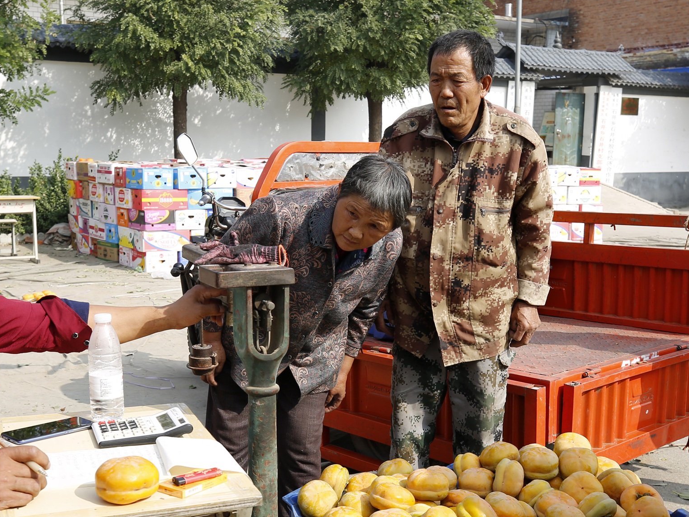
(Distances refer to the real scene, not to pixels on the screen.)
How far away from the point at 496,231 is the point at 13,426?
1.88m

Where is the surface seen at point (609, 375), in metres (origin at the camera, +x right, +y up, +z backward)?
(1.19, -0.53, -3.90)

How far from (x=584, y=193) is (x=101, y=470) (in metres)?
12.6

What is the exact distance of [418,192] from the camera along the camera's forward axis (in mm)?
3461

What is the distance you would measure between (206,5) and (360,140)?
585 centimetres

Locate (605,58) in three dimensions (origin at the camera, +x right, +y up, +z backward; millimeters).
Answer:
(6487, 4955, -22050)

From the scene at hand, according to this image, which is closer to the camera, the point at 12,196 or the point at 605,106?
the point at 12,196

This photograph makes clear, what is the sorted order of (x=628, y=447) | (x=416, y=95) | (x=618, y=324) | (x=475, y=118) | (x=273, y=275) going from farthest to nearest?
(x=416, y=95) → (x=618, y=324) → (x=628, y=447) → (x=475, y=118) → (x=273, y=275)

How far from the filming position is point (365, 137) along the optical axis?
20.2 meters

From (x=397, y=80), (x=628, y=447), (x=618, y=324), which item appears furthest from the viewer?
(x=397, y=80)

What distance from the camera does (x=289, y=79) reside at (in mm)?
18240

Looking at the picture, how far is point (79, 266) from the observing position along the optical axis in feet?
42.3

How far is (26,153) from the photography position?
1637 cm

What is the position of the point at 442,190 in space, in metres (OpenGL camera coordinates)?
(0.38, 0.26, -3.41)

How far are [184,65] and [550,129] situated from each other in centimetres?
1095

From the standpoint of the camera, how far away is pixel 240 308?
7.51 ft

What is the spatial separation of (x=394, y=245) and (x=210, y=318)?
2.47 ft

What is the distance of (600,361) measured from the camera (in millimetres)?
4178

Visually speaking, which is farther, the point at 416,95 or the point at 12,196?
the point at 416,95

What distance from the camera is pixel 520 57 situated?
1938 centimetres

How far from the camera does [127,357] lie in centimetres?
751

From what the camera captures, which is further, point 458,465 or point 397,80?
point 397,80

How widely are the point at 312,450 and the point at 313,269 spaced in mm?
749
